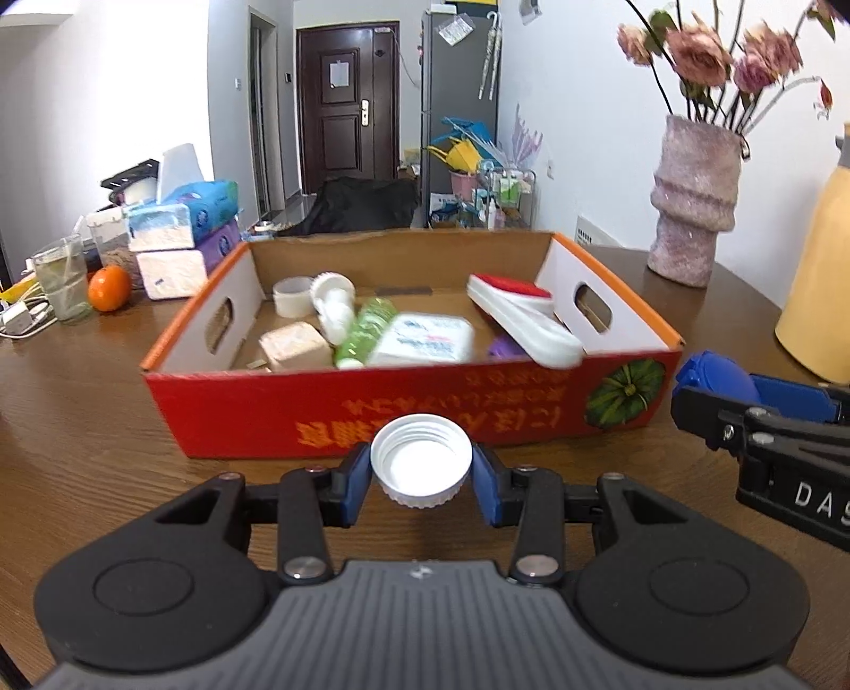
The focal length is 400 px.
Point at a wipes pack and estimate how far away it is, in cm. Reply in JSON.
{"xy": [423, 339], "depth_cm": 25.9}
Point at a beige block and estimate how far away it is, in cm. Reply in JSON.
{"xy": [295, 345], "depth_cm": 27.4}
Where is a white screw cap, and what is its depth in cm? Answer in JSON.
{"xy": [421, 458], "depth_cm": 14.9}
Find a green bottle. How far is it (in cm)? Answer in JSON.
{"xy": [367, 329], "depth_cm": 29.7}
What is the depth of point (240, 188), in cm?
274.8
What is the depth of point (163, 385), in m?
0.184
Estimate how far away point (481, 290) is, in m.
0.332
